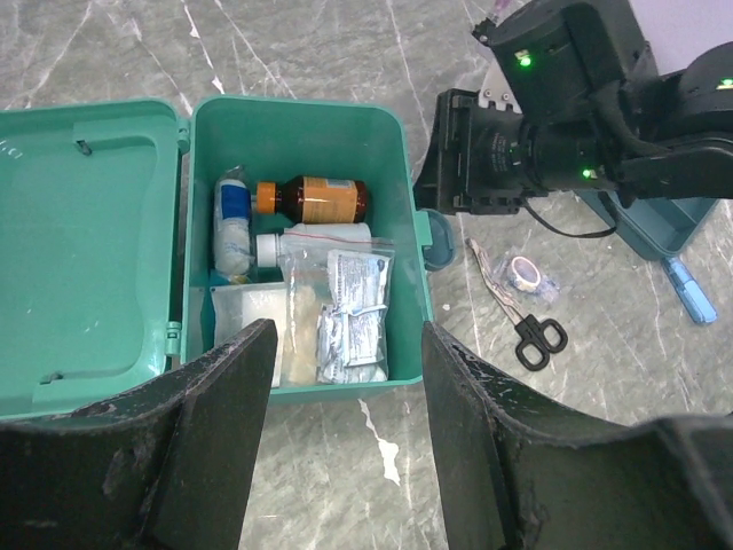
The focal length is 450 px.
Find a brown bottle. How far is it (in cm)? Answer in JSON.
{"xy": [306, 199], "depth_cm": 39.8}
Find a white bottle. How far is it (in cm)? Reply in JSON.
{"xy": [266, 252], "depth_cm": 38.2}
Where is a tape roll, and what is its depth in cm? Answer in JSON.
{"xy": [525, 274], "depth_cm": 45.1}
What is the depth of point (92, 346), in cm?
28.5
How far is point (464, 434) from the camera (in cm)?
9.1
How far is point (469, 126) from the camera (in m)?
0.35
